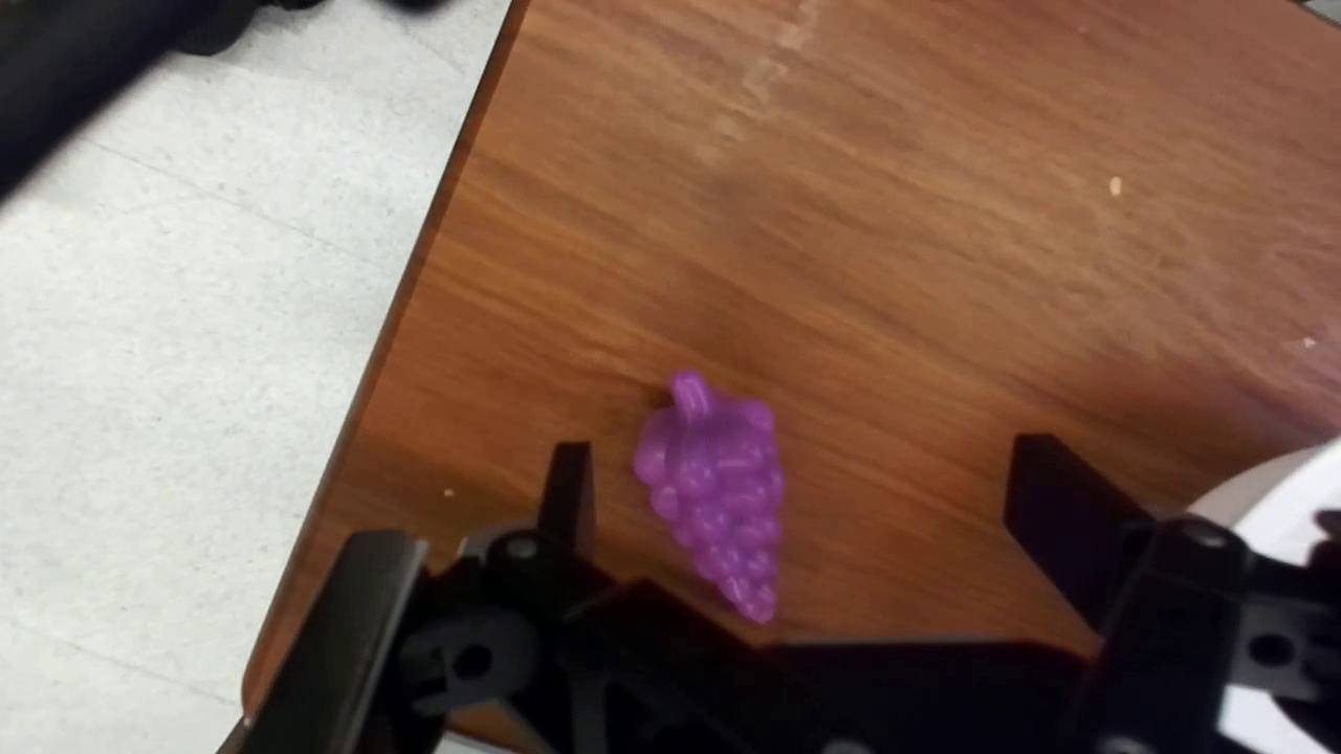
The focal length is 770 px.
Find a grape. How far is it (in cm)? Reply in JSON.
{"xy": [724, 491], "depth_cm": 20.8}
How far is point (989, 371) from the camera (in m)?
0.247
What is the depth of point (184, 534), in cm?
97.0
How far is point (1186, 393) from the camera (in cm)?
25.3
